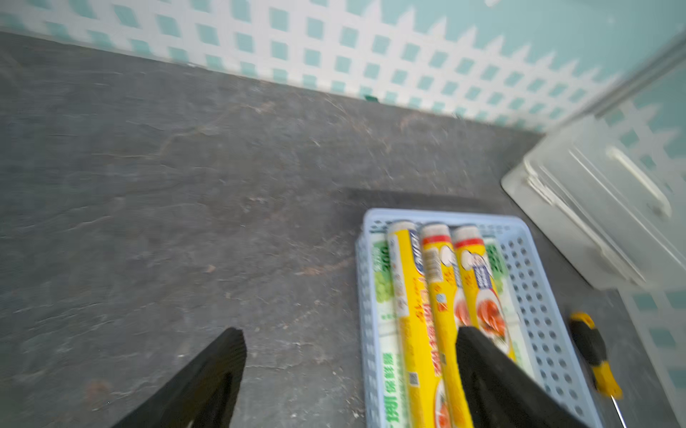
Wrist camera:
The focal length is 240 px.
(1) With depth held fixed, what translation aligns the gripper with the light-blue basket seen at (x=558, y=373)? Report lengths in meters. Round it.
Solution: 0.27 m to the right, then 0.22 m down.
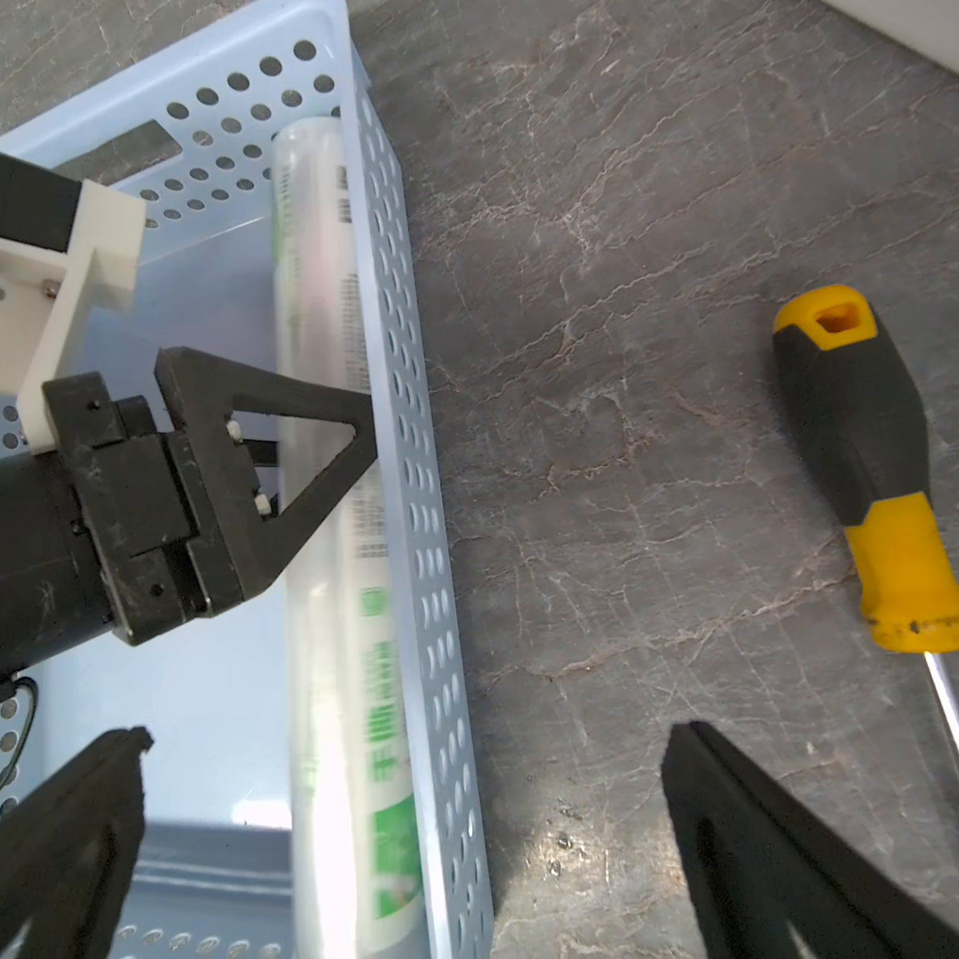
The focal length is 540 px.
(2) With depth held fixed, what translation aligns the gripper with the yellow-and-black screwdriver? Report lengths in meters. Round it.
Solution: 0.13 m to the right, then 0.04 m up.
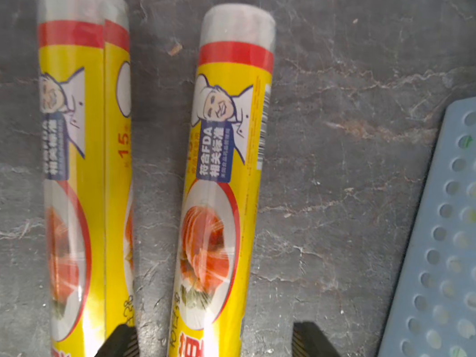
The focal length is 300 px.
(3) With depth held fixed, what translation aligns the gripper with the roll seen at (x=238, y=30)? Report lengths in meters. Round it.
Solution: 0.01 m to the right, then 0.08 m up.
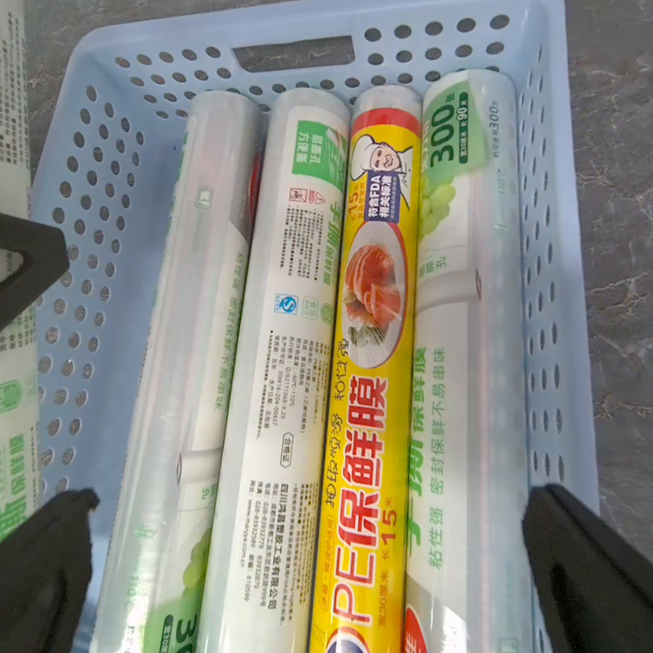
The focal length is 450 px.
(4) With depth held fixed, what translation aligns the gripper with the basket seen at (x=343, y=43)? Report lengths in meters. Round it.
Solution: 0.02 m to the right, then 0.08 m up.
